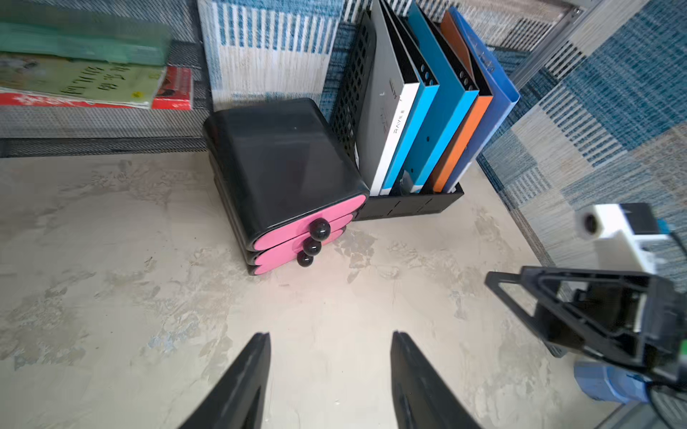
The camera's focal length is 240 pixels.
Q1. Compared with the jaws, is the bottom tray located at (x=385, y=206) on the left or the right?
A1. right

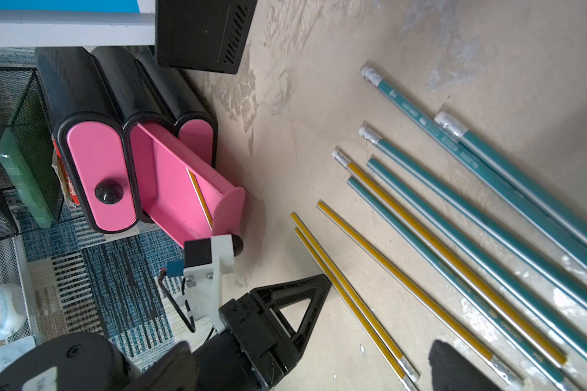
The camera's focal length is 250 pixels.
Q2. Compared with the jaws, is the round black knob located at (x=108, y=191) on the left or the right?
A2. left

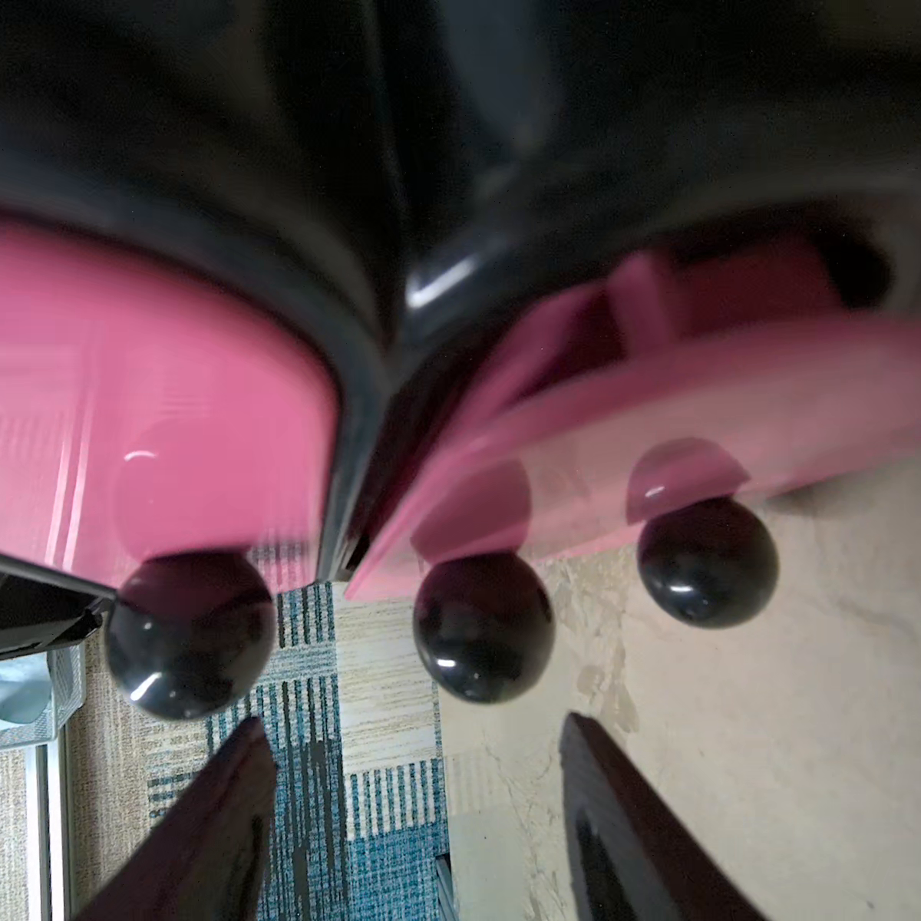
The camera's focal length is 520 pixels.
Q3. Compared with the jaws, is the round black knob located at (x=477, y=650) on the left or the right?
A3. right

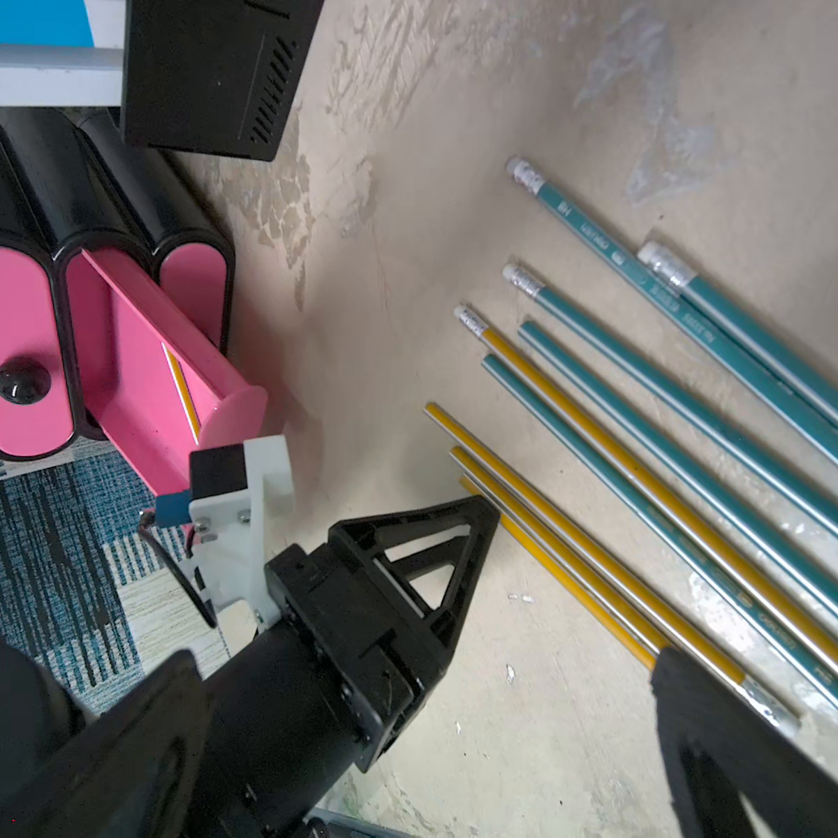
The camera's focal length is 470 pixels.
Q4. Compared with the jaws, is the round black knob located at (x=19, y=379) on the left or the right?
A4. left

